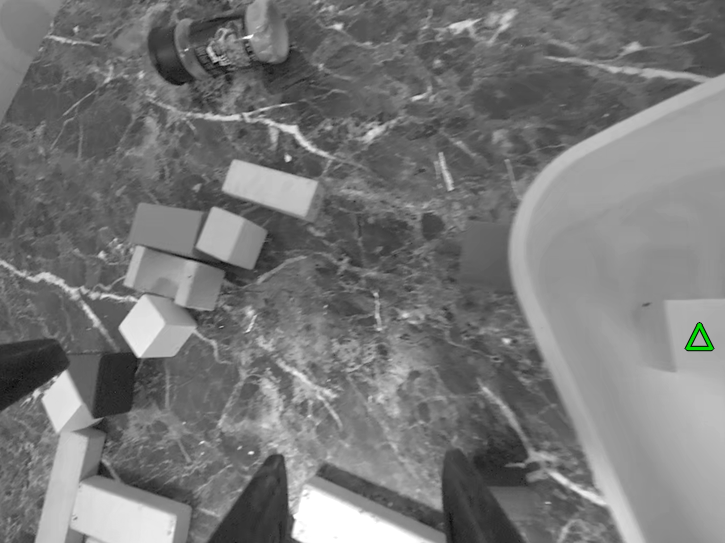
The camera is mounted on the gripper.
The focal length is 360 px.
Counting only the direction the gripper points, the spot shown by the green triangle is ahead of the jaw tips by 63 millimetres.
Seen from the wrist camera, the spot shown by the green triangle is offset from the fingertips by 144 millimetres right.
